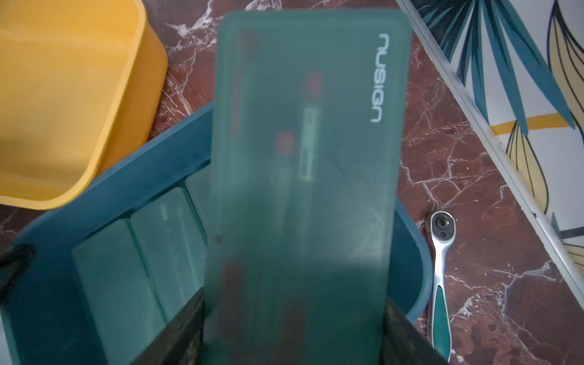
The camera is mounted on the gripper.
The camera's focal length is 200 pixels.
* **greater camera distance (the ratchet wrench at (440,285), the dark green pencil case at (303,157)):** The ratchet wrench.
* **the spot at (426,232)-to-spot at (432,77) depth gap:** 3.6 cm.
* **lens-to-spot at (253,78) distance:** 7.6 cm.
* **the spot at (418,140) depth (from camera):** 26.0 cm.
